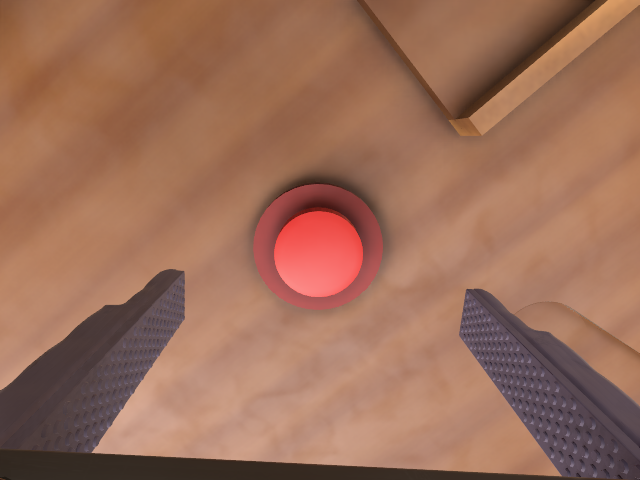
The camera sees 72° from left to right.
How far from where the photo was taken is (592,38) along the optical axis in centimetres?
22.5

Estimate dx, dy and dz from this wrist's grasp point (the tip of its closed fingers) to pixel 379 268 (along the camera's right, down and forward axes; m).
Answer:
(0.036, -0.011, 0.081)

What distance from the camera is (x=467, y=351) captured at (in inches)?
11.89

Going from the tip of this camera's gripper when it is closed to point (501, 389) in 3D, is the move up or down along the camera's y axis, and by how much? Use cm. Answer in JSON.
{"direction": "down", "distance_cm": 2.5}

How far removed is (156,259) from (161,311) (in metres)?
0.122

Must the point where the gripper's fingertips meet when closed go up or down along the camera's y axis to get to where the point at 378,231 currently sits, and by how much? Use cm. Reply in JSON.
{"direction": "up", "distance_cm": 3.5}

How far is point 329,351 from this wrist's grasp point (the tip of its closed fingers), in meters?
0.105

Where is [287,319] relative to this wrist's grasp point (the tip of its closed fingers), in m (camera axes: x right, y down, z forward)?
(-0.024, 0.023, 0.088)

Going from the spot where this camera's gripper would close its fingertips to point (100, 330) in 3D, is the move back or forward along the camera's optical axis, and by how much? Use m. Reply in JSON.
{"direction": "back", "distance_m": 0.070}

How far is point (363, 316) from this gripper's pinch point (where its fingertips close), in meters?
0.095

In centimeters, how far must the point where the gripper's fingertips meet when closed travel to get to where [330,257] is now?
5.5

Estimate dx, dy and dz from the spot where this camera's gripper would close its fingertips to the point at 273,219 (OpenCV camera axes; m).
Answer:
(-0.030, -0.042, 0.062)

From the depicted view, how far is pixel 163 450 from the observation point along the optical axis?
0.315m

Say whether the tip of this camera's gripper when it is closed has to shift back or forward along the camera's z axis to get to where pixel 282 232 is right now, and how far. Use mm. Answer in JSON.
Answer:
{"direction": "forward", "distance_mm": 49}

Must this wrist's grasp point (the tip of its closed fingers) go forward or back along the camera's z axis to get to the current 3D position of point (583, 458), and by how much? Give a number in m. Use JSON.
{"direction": "back", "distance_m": 0.091}

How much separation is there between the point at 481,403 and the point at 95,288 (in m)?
0.273

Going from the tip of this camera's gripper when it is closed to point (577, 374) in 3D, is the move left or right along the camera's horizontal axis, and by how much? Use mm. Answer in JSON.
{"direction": "right", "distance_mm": 74}

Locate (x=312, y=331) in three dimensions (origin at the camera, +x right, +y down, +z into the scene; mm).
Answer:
(-5, 61, 296)

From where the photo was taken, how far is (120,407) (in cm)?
13.6

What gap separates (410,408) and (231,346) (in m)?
0.132
